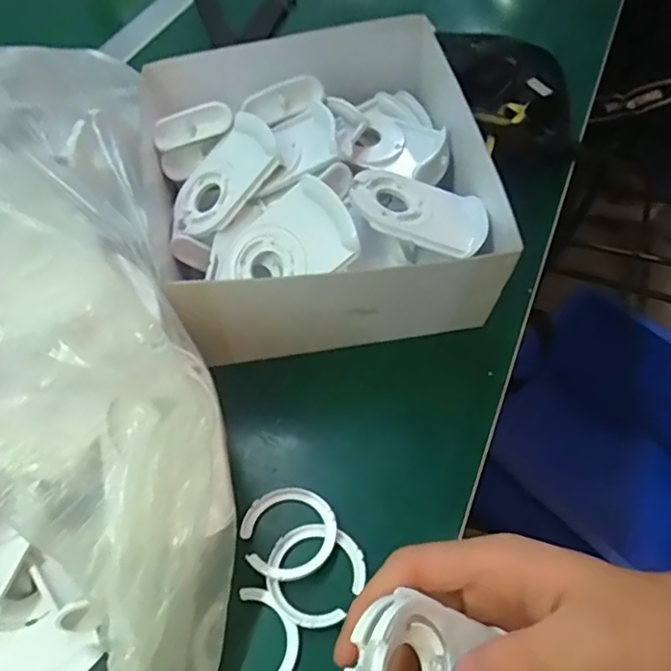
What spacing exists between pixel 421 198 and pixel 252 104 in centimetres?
13.1

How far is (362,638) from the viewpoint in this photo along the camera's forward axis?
20.0cm

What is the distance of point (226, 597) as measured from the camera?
283 millimetres

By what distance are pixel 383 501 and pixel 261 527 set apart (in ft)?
0.232

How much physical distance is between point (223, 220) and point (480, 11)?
66.0cm

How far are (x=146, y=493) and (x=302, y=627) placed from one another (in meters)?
0.108

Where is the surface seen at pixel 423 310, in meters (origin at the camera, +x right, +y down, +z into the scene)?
(0.055, -0.015, 0.366)

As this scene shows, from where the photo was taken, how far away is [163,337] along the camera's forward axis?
0.258 m

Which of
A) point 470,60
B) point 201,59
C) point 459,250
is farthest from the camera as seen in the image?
point 470,60

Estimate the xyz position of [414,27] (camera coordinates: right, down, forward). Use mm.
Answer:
(52, -205, 391)

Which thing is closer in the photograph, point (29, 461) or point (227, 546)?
point (29, 461)

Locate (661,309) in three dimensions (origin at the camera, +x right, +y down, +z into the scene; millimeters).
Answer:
(755, -59, 1361)

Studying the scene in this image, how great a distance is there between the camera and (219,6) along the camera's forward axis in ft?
2.199

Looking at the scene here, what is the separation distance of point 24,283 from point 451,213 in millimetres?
237

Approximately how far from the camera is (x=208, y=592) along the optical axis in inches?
10.95

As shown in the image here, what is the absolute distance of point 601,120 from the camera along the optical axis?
1.013 m

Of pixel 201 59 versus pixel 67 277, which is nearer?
pixel 67 277

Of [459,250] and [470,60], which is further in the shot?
[470,60]

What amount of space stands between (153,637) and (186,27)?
2.111ft

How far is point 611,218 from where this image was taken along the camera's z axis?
5.270ft

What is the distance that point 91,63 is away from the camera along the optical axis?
0.450 metres

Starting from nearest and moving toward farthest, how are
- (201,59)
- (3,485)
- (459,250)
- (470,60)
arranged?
(3,485) → (459,250) → (201,59) → (470,60)

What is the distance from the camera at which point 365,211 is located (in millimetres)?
338
